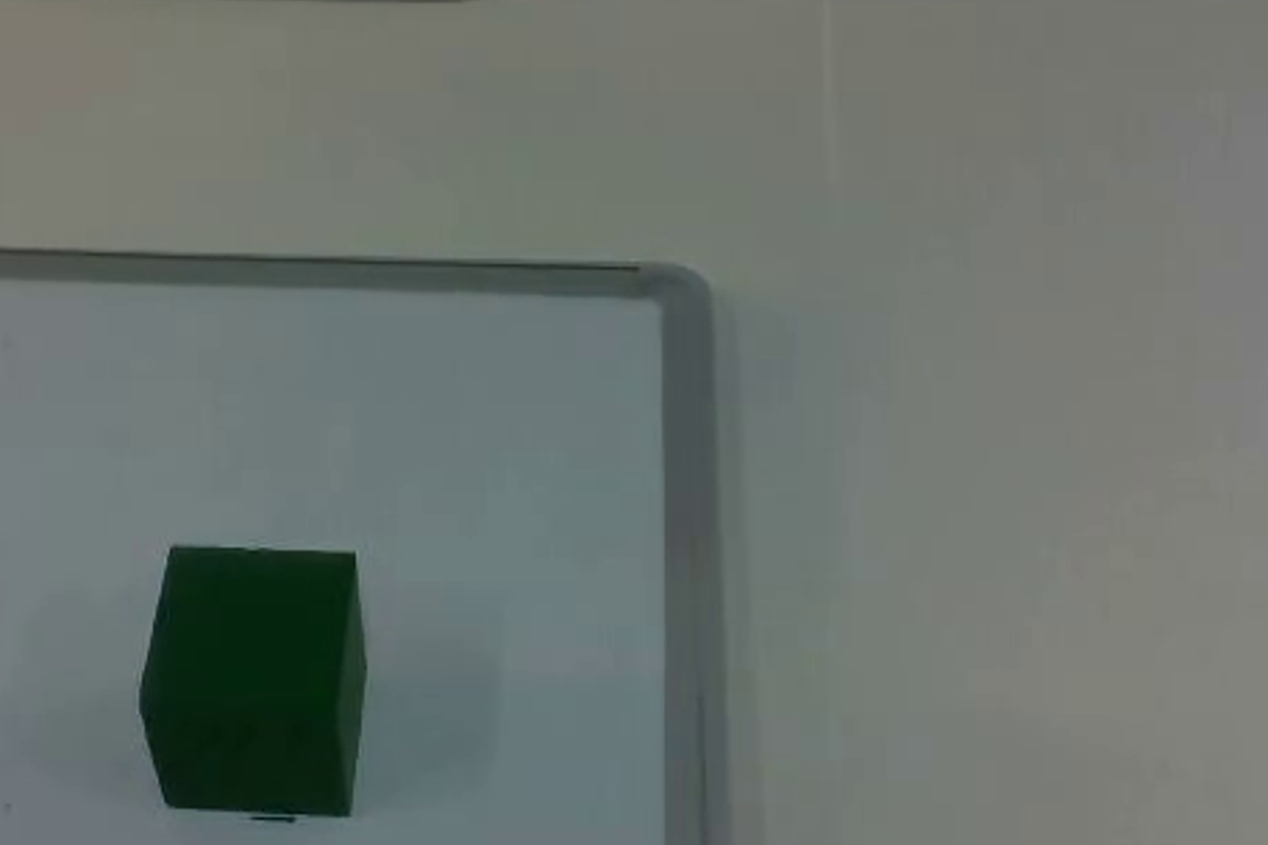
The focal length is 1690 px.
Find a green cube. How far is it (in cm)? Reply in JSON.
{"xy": [254, 682], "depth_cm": 39.7}
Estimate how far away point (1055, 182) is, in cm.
60.1
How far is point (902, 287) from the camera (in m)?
0.567
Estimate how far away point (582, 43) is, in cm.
67.1
